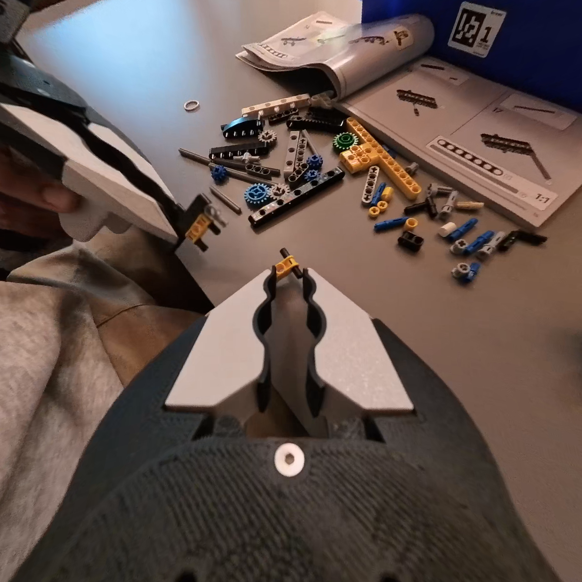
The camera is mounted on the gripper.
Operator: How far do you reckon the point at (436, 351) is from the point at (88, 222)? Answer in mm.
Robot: 231 millimetres
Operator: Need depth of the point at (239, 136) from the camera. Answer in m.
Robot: 0.238 metres
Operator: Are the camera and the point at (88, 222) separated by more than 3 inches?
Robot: Yes
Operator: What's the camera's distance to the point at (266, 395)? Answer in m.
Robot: 0.076 metres
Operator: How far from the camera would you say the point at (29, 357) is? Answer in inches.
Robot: 5.2 inches
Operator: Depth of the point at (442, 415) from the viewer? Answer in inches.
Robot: 2.4 inches
